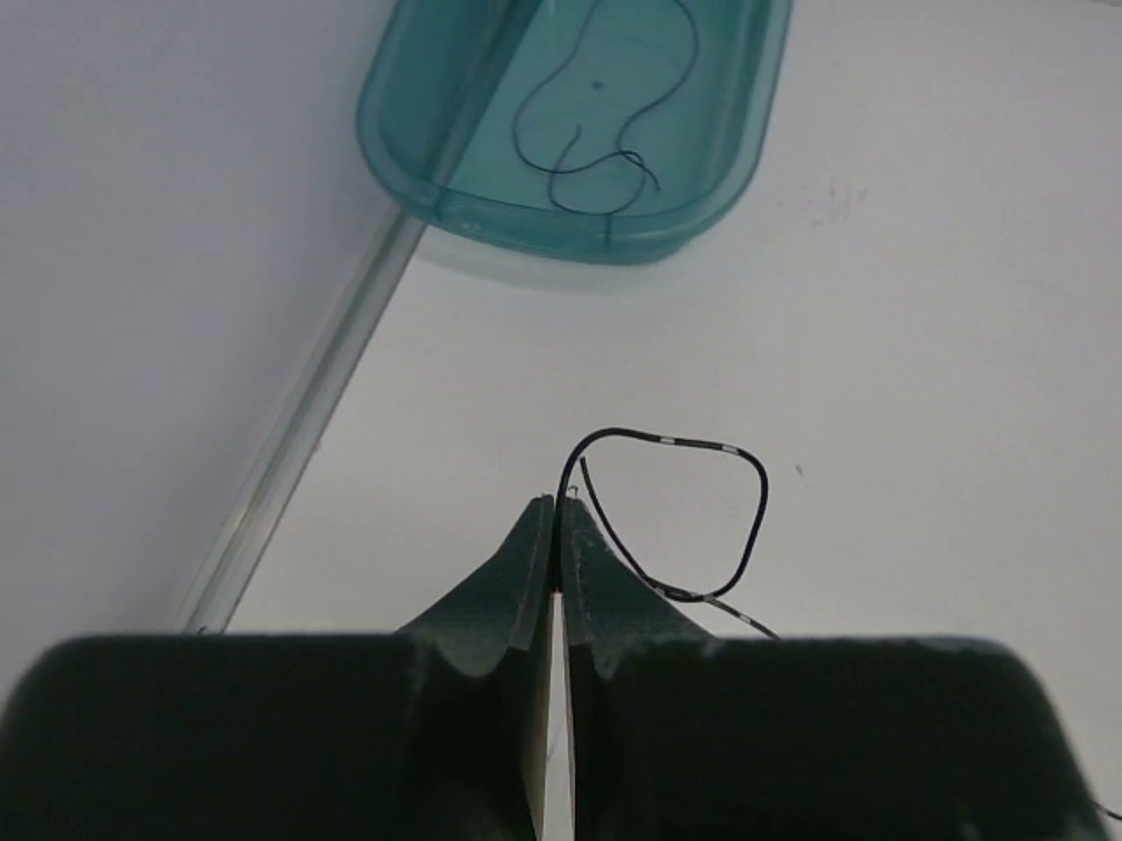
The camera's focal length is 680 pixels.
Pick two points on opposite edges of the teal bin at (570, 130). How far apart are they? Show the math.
True size: about 25.3 cm
Opposite edges: (358, 132), (765, 132)
Size in the image = 765 - 358 = 407 px
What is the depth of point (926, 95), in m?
0.494
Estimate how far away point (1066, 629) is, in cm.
37.1
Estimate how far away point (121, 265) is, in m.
0.340
